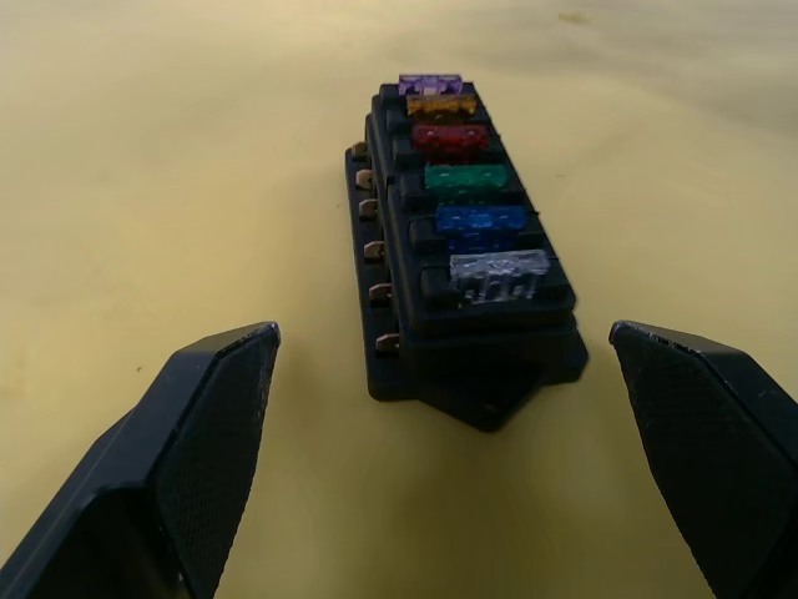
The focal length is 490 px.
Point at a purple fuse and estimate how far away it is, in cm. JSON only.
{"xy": [412, 84], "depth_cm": 15.0}
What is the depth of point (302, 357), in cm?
12.3
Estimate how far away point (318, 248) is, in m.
0.15
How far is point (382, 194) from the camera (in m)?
0.13
